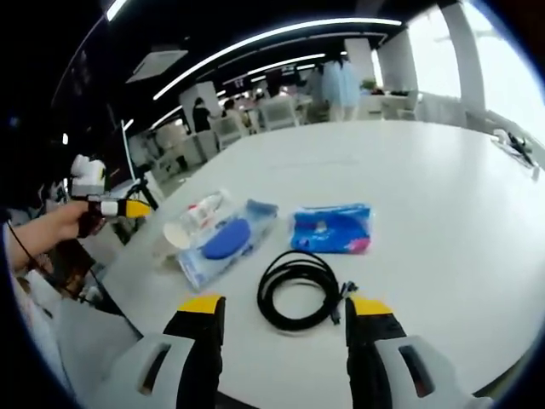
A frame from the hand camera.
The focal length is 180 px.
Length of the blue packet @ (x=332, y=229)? About 13.2 cm.
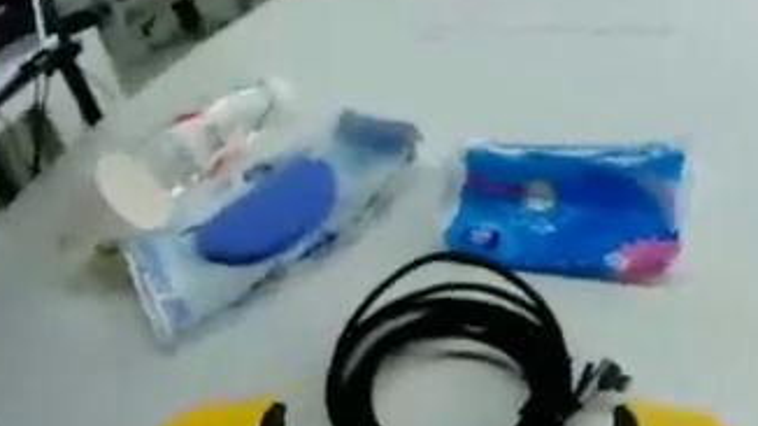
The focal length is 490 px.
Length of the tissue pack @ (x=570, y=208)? About 12.9 cm.
